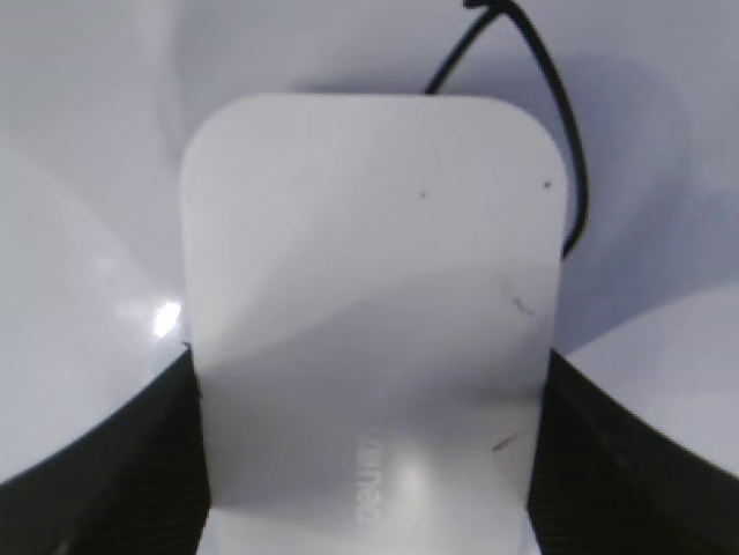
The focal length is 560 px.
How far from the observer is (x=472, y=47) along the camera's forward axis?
0.378 feet

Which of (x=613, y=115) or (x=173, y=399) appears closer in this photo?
(x=173, y=399)

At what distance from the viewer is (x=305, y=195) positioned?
0.094 metres

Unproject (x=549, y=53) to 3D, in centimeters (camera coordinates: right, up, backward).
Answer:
(3.5, 4.0, -11.3)

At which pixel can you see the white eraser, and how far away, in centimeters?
(370, 290), 9.7 centimeters

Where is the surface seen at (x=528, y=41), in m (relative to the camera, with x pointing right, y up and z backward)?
(0.031, 0.043, -0.113)

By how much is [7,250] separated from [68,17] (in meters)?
0.058

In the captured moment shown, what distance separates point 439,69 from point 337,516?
9.0 centimetres

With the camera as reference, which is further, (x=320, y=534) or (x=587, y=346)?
(x=587, y=346)

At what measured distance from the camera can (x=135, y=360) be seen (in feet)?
0.486

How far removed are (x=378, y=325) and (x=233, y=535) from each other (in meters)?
0.051

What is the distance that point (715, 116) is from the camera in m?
0.115

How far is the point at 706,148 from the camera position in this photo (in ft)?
0.388

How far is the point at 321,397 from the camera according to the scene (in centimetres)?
10.1

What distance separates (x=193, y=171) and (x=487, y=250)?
50mm

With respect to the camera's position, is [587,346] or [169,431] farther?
[587,346]

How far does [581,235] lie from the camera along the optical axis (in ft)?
0.420

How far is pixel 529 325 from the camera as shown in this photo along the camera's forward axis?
9.8 centimetres
